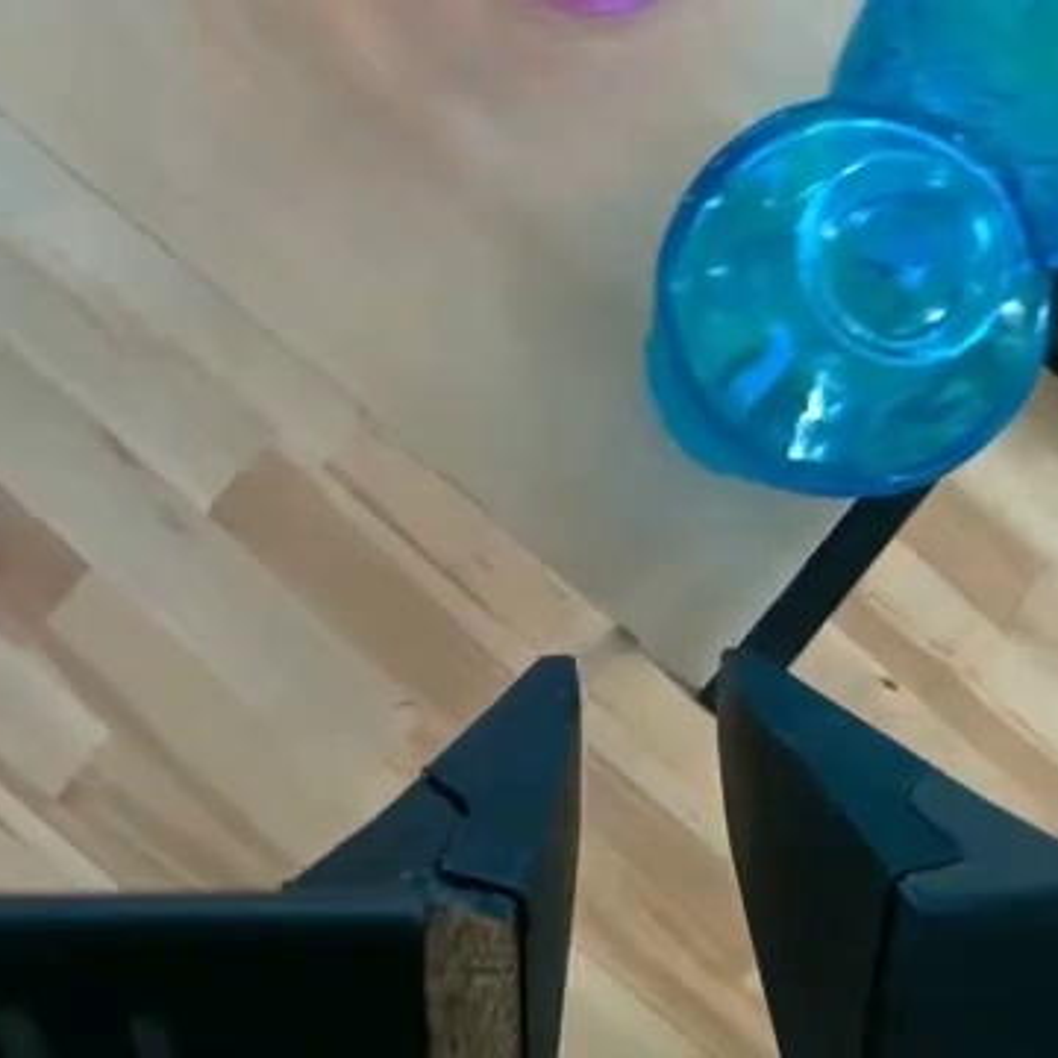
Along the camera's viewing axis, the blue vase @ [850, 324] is 0.15m out.
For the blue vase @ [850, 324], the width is 0.06m.
